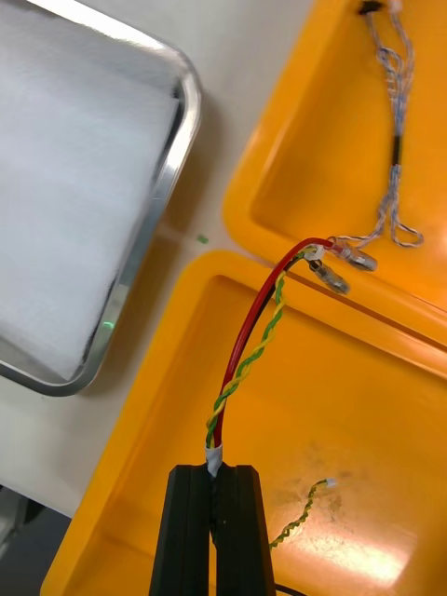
**Question:** The point at (x=268, y=133) further away than the point at (x=113, y=242)?
**Answer:** No

**Question:** Out of the point at (x=307, y=32) and the point at (x=111, y=323), which is closer in? Tell me briefly.
**Answer:** The point at (x=307, y=32) is closest.

**Question:** I'm trying to tell which is farther from the camera, the point at (x=114, y=446) or the point at (x=200, y=237). Tell me briefly.
**Answer:** My answer is the point at (x=200, y=237).

**Question:** Find the distance between the point at (x=114, y=446) and the point at (x=111, y=323). Tell me briefly.
**Answer:** 8.2 centimeters

